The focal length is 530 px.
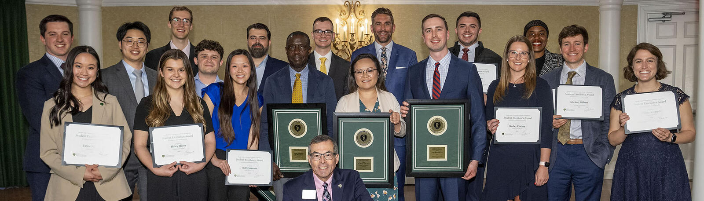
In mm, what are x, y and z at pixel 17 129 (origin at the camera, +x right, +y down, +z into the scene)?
(-4552, 390, 7156)

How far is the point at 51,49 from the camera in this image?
13.7 ft

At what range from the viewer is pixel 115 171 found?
149 inches

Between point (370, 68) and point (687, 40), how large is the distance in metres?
6.12

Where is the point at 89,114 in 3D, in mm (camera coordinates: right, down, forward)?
(-1860, 96, 3717)

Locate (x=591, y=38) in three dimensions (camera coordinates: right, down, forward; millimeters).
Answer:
(3608, -943, 7926)

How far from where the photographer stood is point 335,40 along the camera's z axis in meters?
7.72

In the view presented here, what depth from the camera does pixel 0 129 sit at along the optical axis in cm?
703

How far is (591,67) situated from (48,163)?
4188 mm

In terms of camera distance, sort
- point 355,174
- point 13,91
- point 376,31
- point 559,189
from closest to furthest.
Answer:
point 355,174 < point 559,189 < point 376,31 < point 13,91

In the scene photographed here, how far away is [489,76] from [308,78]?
62.4 inches

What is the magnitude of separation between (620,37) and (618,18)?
1.12 ft

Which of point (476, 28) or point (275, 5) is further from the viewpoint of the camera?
point (275, 5)

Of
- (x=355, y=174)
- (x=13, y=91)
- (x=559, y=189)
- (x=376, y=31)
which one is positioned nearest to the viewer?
(x=355, y=174)

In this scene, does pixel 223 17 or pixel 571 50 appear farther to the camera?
pixel 223 17

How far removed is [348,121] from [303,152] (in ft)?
1.57

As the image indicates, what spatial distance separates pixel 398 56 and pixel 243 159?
1796 mm

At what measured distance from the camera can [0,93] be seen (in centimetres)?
698

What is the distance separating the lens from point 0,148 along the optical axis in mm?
7094

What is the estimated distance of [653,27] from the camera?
780 centimetres

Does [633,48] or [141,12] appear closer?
[633,48]

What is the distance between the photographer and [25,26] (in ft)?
23.0

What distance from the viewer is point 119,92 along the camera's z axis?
13.4ft
